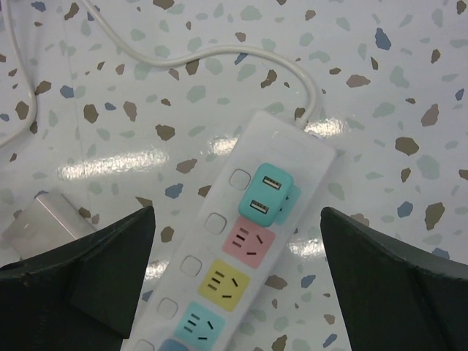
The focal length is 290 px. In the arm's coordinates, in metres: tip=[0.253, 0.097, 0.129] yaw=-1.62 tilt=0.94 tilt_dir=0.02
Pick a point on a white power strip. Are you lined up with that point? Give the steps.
White power strip: at (247, 245)
Where the gripper would land if lowered vertically: (244, 210)
Gap right in the image ≈ -0.002 m
Gap up in the image ≈ -0.030 m
Image right, in the arm's axes = (cos(yaw), sin(yaw)) = (cos(-1.62), sin(-1.62)) = (-0.049, -0.999)
Image up, in the arm's axes = (-sin(yaw), cos(yaw)) = (0.999, -0.049)
Move = gap right × image right + gap up × image up = -0.002 × (-0.049, -0.999) + (-0.030) × (0.999, -0.049) = (-0.030, 0.003) m
Goal = tip + move = (0.253, 0.097) + (-0.030, 0.003) = (0.223, 0.100) m
Length of the move = √((-0.030)² + 0.003²) = 0.030 m
Lined up (within 0.02 m)? 0.030 ≥ 0.02, so no
